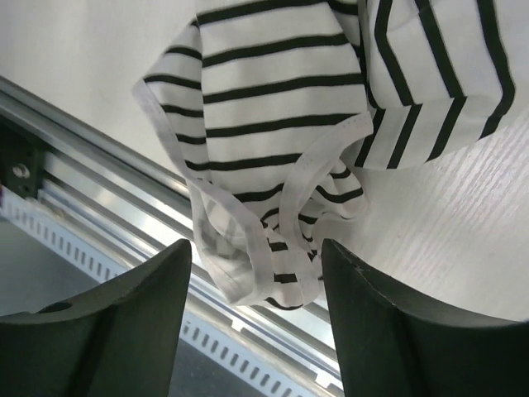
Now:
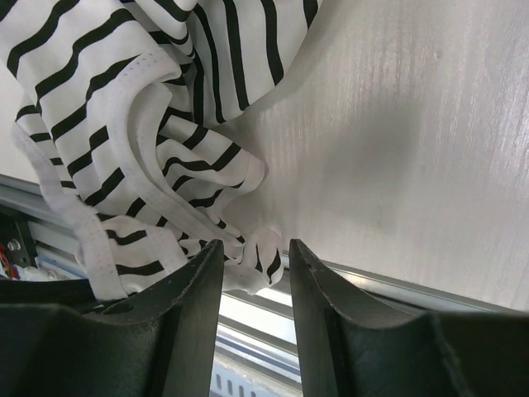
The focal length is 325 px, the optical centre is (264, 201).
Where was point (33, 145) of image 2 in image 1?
[163, 116]
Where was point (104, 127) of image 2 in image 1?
[298, 154]
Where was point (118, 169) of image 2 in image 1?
[282, 184]
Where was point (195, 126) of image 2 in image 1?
[345, 167]
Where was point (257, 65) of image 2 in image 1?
[419, 146]
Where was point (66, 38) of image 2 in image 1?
[290, 65]
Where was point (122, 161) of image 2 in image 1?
[293, 183]
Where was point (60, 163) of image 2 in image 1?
[181, 140]
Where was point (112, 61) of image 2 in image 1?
[336, 110]
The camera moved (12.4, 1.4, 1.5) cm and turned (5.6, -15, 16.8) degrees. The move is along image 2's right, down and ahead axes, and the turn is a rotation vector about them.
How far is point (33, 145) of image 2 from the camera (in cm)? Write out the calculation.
Match in image 1: (163, 116)
Lens distortion: small
Corrected for the turn = (163, 116) rotated by (-5.6, 15, -16.8) degrees = (237, 171)
Shift in x = 237 − 33 = 204 px
Pixels from centre = 237 − 264 = -27 px
Depth = (focal length × move right − pixels from centre × move ahead) ÷ shift = (325 × 12.4 − (-27) × 1.5) ÷ 204 = (4030 − (-40.5)) ÷ 204 = 4070.5 ÷ 204 = 20.0 cm
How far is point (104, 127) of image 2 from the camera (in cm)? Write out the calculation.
Match in image 1: (298, 154)
Lens distortion: small
Corrected for the turn = (298, 154) rotated by (-5.6, 15, -16.8) degrees = (375, 163)
Shift in x = 375 − 104 = 271 px
Pixels from centre = 375 − 264 = 111 px
Depth = (focal length × move right − pixels from centre × move ahead) ÷ shift = (325 × 12.4 − 111 × 1.5) ÷ 271 = (4030 − 166.5) ÷ 271 = 3863.5 ÷ 271 = 14.3 cm
